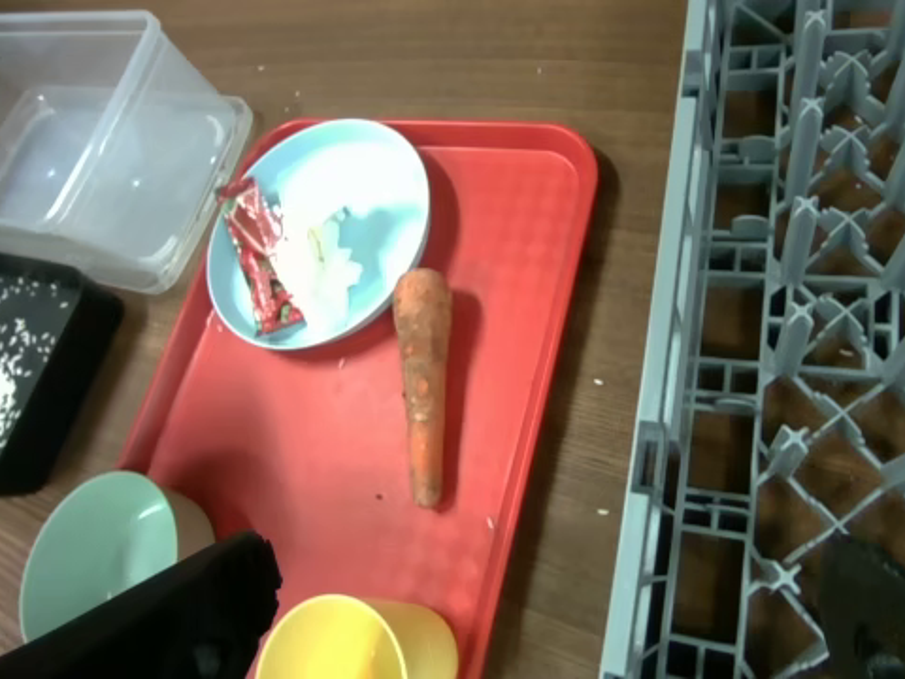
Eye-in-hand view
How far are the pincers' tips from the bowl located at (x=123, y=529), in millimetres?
I estimate 437 millimetres.

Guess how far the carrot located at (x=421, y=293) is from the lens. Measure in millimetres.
Looks like 375 millimetres.

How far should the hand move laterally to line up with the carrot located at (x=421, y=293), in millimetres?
Estimate: 76 millimetres left.

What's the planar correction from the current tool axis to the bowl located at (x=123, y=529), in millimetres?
You'd move 287 millimetres left and 218 millimetres down.

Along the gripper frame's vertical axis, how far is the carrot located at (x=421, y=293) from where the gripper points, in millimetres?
Move 59 millimetres down.

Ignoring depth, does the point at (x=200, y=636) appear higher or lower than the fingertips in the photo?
In the photo, the point at (x=200, y=636) appears lower than the fingertips.

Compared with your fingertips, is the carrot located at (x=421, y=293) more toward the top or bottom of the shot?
The carrot located at (x=421, y=293) is closer to the top edge than the fingertips.

